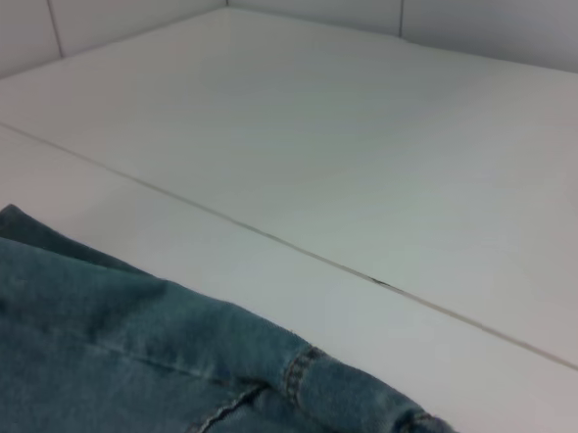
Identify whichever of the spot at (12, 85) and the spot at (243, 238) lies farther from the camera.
the spot at (12, 85)
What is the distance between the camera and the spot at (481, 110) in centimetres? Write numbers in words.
seventy-seven centimetres
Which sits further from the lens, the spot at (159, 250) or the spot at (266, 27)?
the spot at (266, 27)
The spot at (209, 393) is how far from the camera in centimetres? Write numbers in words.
thirty-eight centimetres
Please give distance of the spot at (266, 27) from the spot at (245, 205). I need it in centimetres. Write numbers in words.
sixty-four centimetres
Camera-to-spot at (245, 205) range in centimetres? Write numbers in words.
fifty-eight centimetres
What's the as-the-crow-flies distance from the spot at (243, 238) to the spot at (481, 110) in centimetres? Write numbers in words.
forty-one centimetres
